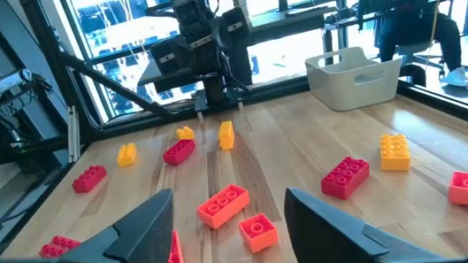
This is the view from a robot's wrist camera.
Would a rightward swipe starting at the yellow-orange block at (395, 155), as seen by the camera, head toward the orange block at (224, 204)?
no
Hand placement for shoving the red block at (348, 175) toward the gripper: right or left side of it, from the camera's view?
right
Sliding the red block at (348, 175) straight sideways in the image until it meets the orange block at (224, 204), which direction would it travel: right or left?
left
